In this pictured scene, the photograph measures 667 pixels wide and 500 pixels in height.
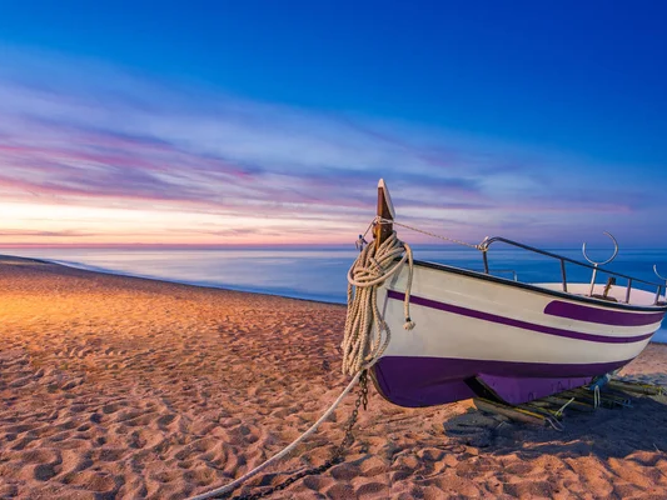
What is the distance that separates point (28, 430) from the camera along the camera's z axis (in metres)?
3.95

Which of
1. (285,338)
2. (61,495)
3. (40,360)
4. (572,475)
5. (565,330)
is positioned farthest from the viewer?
(285,338)

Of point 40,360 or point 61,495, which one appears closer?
point 61,495

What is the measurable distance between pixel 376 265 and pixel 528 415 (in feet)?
7.83

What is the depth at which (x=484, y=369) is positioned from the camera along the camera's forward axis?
437cm

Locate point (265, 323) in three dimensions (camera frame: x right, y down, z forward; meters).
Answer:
(-1.63, 1.77, 10.50)

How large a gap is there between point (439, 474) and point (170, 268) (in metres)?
43.6

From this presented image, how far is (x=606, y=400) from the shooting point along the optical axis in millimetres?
5321

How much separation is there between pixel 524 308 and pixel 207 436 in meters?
3.23

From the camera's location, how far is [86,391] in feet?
17.0

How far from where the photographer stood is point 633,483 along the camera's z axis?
349 cm

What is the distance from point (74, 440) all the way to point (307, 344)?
491cm

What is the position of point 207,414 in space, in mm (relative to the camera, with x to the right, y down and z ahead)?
(-1349, 1756, 4638)

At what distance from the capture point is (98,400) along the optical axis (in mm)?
4866

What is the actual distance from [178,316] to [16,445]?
7.25 m

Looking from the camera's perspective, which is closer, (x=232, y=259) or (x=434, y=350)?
(x=434, y=350)

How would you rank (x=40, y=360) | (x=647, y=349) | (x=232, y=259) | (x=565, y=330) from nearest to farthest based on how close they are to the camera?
(x=565, y=330) → (x=40, y=360) → (x=647, y=349) → (x=232, y=259)

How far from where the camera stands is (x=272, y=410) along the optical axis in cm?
492

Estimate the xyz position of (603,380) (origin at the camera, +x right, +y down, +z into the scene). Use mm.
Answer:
(3536, 1715, 5770)

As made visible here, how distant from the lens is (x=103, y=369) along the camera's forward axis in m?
6.17

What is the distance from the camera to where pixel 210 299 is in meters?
15.1

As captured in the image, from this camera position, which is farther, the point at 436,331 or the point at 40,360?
the point at 40,360

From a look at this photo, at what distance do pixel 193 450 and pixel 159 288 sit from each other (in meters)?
15.6
